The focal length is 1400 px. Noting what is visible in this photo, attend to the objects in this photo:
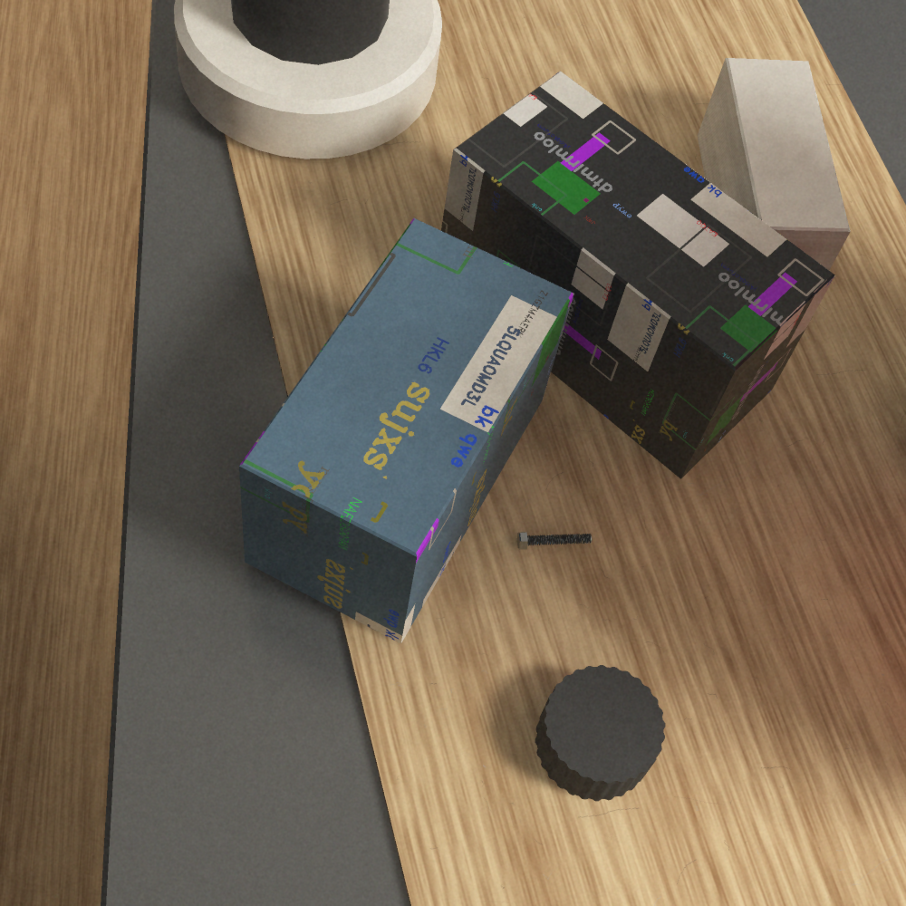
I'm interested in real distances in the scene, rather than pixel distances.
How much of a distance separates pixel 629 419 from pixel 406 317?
110 millimetres

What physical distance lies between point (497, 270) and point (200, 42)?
18.6 centimetres

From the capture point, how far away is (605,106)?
53.0 centimetres

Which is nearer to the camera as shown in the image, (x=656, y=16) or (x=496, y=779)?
(x=496, y=779)

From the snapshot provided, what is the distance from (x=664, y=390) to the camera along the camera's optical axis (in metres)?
0.51

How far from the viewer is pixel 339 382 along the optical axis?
46.2cm

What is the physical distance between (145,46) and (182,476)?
1120 mm

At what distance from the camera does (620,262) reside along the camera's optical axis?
49.2cm

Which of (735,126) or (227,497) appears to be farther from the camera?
(735,126)

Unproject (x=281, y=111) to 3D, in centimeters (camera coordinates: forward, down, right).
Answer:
(57.4, -14.0, -7.1)

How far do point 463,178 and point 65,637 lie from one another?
0.78 metres

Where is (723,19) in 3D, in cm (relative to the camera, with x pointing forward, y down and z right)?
(67.4, -20.9, 13.0)

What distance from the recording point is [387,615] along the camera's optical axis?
480 mm

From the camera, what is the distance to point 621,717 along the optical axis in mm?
468

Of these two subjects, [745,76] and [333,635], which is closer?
[333,635]

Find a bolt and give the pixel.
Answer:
[551, 539]

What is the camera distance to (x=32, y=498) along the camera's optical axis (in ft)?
4.05

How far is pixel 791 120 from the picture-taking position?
0.58 metres
